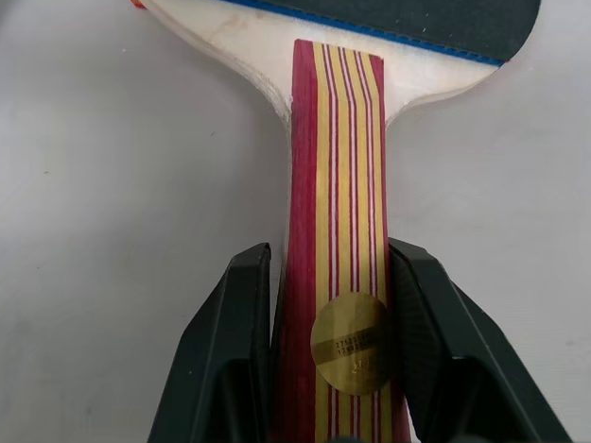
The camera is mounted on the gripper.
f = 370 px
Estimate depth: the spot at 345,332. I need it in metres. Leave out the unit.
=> 0.076
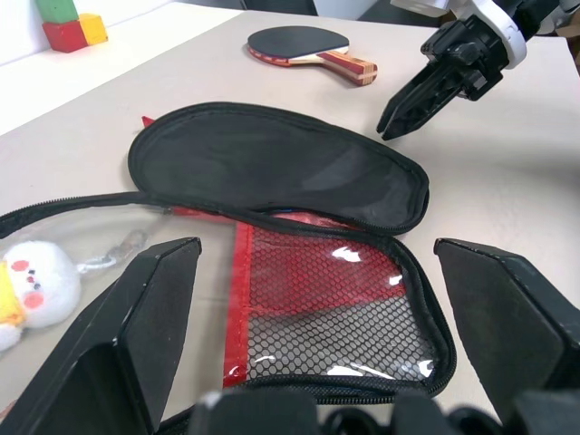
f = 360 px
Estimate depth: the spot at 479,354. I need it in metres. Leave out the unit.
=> 0.082
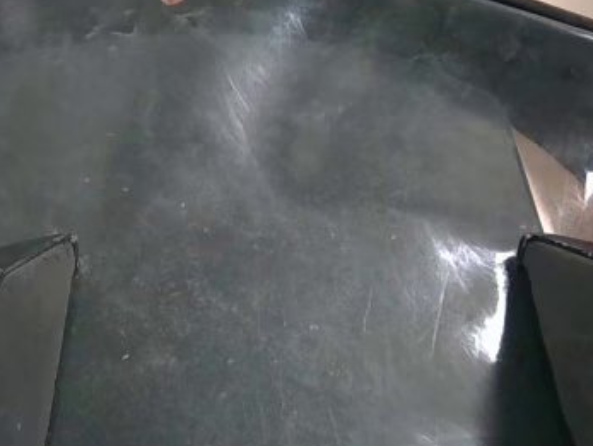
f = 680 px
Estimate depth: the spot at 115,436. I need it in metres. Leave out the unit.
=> 0.092
